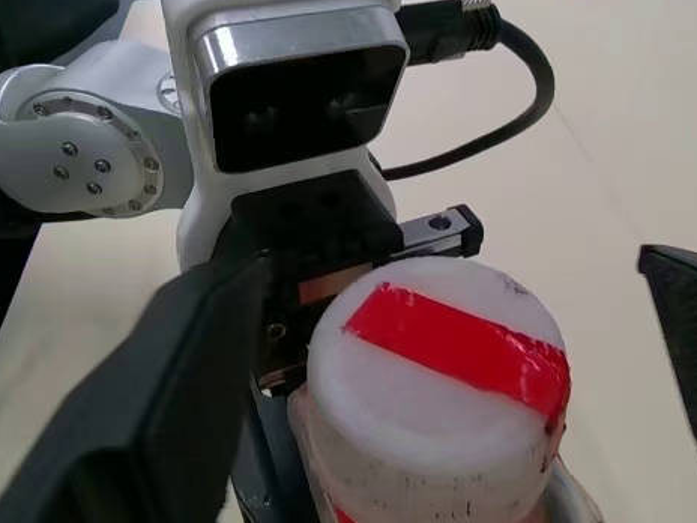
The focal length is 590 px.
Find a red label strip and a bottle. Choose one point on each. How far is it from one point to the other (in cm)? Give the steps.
Red label strip: pixel (470, 349), depth ≈ 9.5 cm
Bottle: pixel (427, 417), depth ≈ 8.8 cm
Gap across the image ≈ 1.1 cm
Depth gap = 9.5 - 8.8 = 0.7 cm
Total distance = sqrt(gap across the image^2 + depth gap^2) = sqrt(1.1^2 + 0.7^2) = 1.3 cm
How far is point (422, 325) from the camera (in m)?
0.10
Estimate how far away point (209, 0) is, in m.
0.11
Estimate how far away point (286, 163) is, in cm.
15.1
